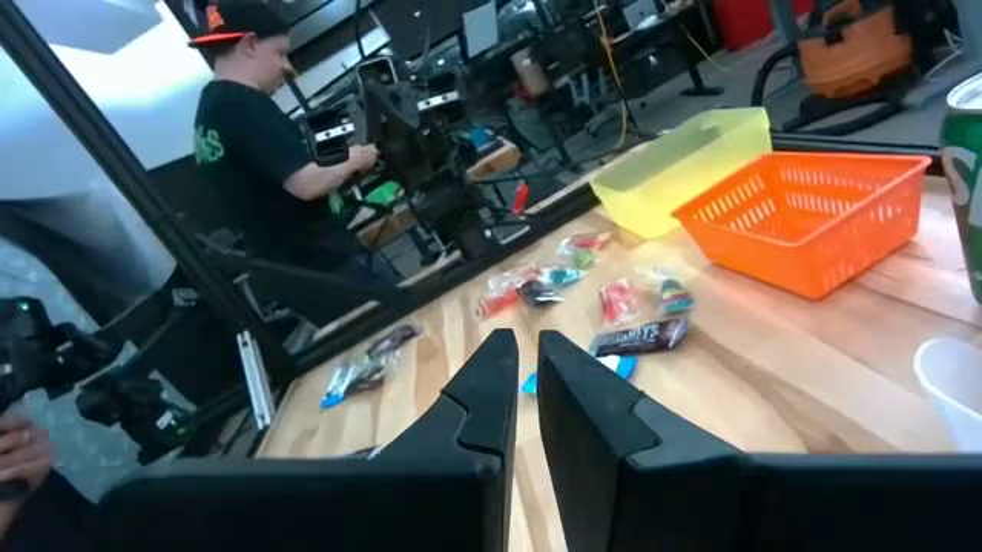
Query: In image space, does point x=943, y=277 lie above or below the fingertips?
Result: above
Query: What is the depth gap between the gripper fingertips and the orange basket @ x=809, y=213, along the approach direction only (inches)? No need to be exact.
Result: 13 in
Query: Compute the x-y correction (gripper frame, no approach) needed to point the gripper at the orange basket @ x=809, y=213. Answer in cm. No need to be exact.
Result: 27 cm right and 5 cm down
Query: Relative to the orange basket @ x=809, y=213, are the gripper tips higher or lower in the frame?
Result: lower
